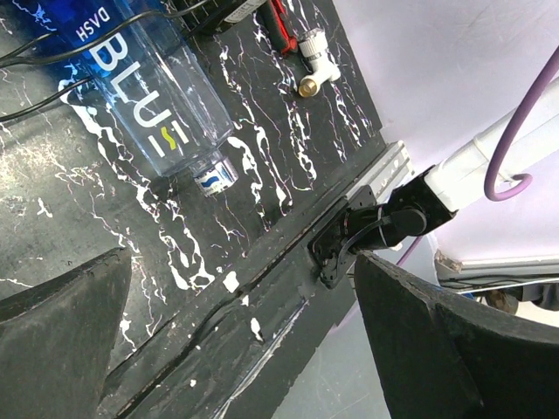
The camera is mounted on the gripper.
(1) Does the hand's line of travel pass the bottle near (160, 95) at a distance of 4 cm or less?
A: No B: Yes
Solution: A: No
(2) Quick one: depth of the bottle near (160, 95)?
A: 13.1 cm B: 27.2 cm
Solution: B: 27.2 cm
